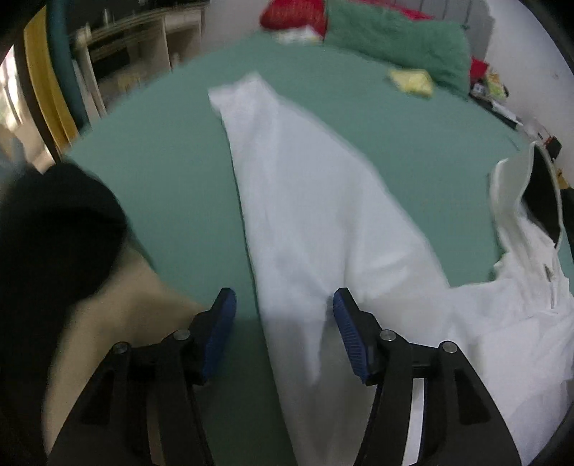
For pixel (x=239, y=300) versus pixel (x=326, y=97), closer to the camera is pixel (x=239, y=300).
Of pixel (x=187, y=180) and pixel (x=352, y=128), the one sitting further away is pixel (x=352, y=128).
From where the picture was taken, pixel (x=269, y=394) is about 85 millimetres away.
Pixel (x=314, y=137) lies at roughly 172 millimetres from the camera.
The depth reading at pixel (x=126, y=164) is 164 millimetres.
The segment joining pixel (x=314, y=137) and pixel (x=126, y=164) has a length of 178 millimetres.
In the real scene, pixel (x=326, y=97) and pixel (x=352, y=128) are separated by 86 millimetres, point to point.
